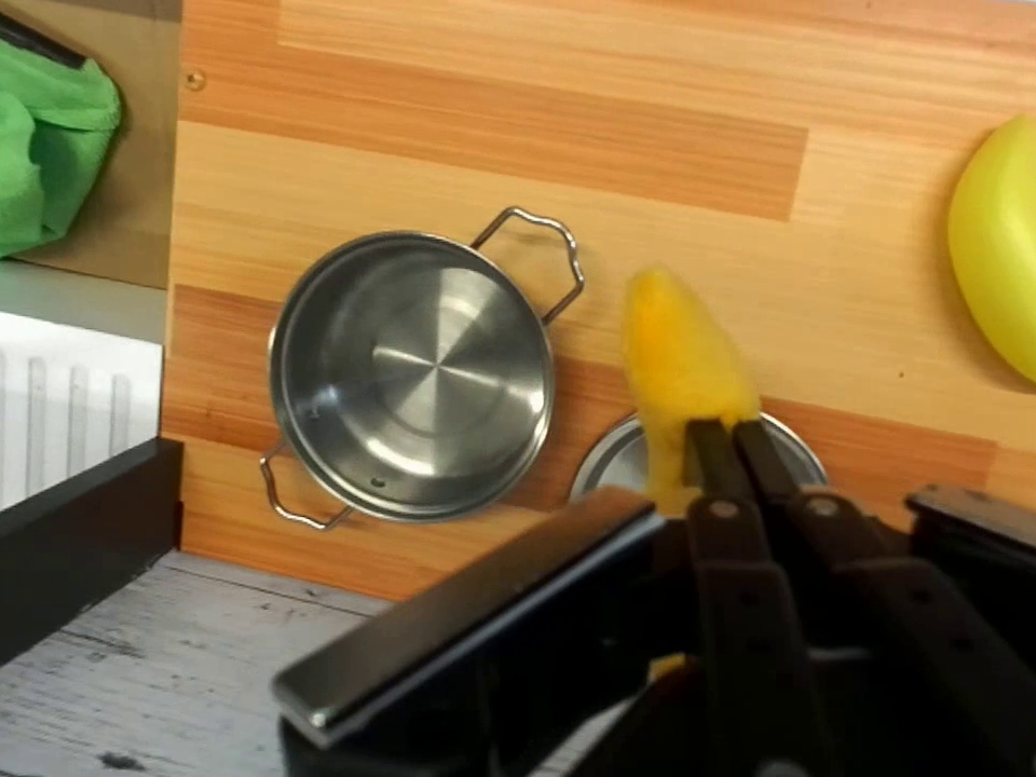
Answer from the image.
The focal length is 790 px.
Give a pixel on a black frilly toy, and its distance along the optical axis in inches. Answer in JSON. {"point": null, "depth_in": null}
Give a pixel on an upright metal pot, and its distance along the optical axis in inches. Answer in JSON. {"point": [408, 378], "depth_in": 11.8}
